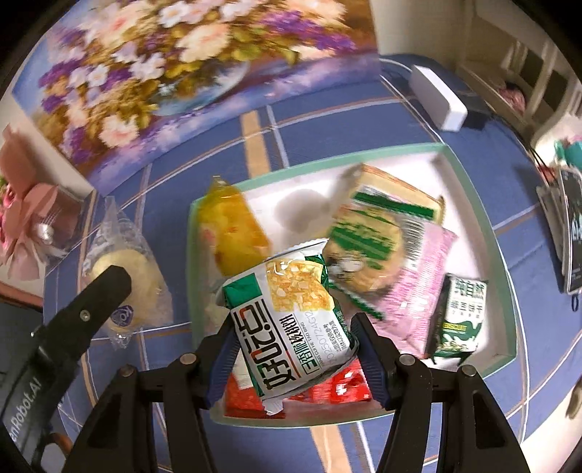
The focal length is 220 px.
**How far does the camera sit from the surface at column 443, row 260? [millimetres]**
roughly 128 millimetres

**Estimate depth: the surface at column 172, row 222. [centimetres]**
roughly 26.6 centimetres

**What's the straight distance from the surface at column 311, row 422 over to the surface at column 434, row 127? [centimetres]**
roughly 36.3 centimetres

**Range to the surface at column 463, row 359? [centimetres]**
roughly 14.0 centimetres

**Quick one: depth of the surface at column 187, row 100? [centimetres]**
roughly 25.1 centimetres

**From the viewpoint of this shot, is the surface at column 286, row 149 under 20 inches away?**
yes

